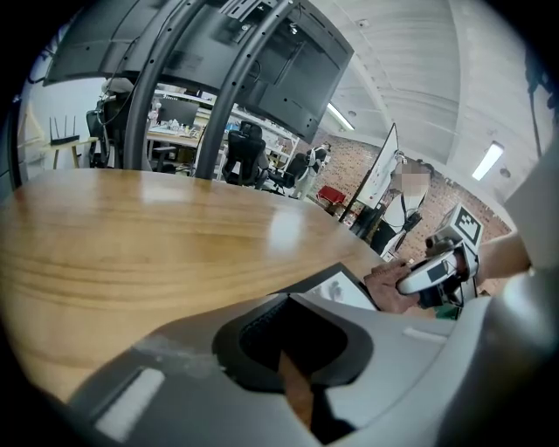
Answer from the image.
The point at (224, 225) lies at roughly 19 centimetres from the camera.
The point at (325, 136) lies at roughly 372 centimetres from the camera.
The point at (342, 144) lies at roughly 333 centimetres from the camera.
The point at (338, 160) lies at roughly 348 centimetres from the camera.
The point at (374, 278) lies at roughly 16 centimetres from the camera.
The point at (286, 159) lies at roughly 311 centimetres from the camera.
